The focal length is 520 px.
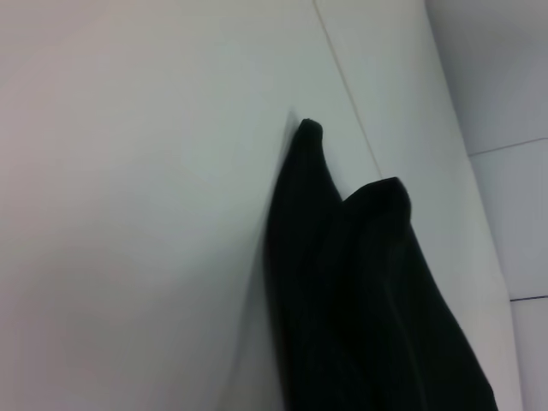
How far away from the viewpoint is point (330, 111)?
34.1 centimetres

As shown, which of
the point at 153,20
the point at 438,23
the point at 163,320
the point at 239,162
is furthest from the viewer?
the point at 438,23

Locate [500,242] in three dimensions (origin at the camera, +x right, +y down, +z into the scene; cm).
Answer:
(50.7, 7.4, 114.9)

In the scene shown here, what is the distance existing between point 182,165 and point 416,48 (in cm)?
62.0

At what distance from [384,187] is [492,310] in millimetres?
728

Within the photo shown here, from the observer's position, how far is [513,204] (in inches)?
43.37

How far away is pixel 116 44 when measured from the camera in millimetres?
164

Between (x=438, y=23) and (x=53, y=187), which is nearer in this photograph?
(x=53, y=187)

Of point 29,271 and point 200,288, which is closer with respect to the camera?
point 29,271

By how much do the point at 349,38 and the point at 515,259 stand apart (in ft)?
2.995

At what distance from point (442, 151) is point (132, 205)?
26.22 inches

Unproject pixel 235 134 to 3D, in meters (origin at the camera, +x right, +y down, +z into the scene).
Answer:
(-0.014, -0.032, 0.222)

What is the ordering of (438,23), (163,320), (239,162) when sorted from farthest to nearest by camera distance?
1. (438,23)
2. (239,162)
3. (163,320)

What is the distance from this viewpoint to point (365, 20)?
47.5cm

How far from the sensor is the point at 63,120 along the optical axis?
0.139 meters

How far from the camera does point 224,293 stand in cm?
19.1

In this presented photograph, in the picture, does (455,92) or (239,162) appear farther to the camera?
(455,92)

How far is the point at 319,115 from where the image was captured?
0.322m

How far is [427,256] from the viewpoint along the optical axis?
1.699 feet

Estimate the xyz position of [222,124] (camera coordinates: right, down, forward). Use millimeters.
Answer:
(-19, -34, 213)

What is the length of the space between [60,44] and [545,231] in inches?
45.50

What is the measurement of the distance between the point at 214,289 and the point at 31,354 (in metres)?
0.075

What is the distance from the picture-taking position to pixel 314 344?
23.2 cm
